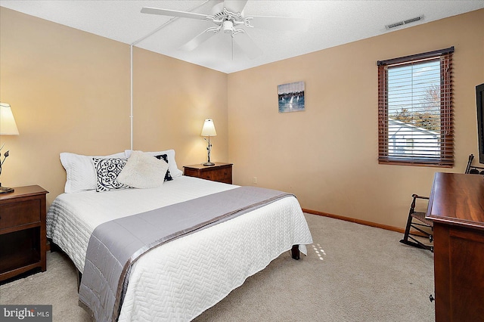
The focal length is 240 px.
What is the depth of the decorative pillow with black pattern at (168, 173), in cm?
326.4
